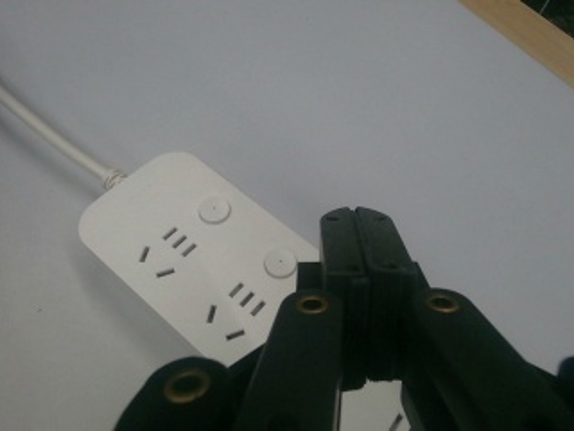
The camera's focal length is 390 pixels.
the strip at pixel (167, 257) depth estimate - 178 mm
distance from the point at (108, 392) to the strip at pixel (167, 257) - 65 mm
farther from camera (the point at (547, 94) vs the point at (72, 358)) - The point at (547, 94)
